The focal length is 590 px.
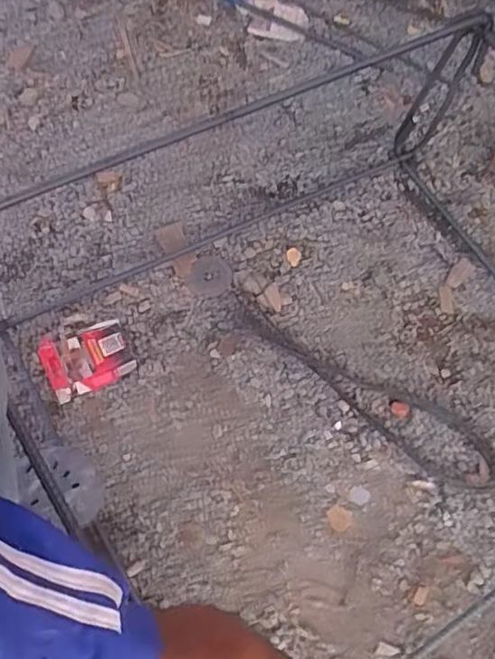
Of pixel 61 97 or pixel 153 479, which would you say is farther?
pixel 61 97

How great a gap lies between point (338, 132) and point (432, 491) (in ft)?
1.880

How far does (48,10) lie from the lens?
0.974m

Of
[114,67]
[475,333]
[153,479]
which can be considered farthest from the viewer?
[114,67]

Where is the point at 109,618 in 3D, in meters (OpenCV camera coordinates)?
(-0.080, 0.167, 0.348)

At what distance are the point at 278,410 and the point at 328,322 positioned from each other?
14.8cm

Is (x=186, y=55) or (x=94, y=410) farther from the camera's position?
(x=186, y=55)

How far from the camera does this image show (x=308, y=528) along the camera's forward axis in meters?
0.742

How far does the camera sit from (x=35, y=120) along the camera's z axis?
898 mm

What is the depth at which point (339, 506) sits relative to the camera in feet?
2.475

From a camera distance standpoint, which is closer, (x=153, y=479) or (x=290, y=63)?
(x=153, y=479)

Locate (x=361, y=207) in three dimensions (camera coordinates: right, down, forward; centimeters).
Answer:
(17.7, -18.9, 91.0)

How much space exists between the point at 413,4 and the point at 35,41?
27.07 inches

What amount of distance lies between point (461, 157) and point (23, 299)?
2.371 feet

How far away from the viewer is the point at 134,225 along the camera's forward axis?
853 mm

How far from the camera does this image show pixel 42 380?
0.762 meters

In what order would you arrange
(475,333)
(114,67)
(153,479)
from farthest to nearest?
(114,67) > (475,333) > (153,479)

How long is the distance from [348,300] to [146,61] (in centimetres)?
53.2

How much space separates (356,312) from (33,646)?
2.056 feet

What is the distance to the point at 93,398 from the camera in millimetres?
765

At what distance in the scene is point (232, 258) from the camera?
85.6 centimetres

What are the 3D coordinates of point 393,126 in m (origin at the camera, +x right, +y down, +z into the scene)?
(0.241, -0.336, 0.964)

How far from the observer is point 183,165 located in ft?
2.970
